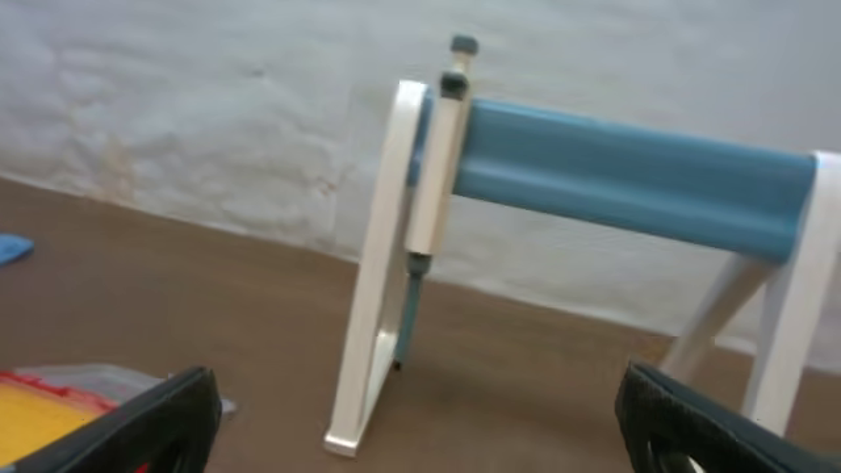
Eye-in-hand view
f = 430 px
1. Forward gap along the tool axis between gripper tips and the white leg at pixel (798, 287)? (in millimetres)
158mm
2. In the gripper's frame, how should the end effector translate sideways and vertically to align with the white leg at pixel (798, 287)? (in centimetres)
right 24.1cm, down 8.3cm
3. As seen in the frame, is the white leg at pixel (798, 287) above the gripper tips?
yes
